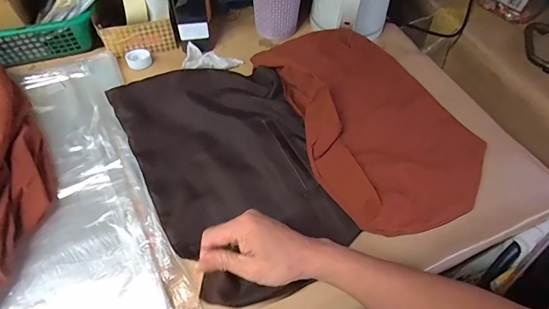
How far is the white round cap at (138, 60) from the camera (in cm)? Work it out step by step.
Edges: (124, 58), (152, 58)
True size ~ 4.9 cm
Size in pixels = 152 - 124 = 28 px
Focal length ~ 340 px
Distance = focal length * true size / size in pixels = 340 * 4.9 / 28 = 59.5 cm
